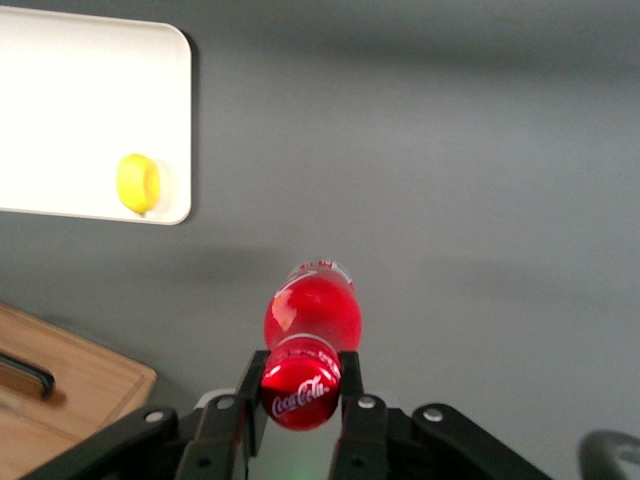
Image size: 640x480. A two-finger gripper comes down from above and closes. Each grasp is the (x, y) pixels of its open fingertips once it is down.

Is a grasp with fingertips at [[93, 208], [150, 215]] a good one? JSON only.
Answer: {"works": false, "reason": "slips"}

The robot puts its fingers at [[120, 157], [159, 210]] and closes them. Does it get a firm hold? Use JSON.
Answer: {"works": true}

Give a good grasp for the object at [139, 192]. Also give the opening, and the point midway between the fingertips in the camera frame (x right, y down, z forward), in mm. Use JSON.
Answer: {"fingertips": [[110, 177], [173, 184]], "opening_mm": 86, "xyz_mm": [-253, -82, 530]}

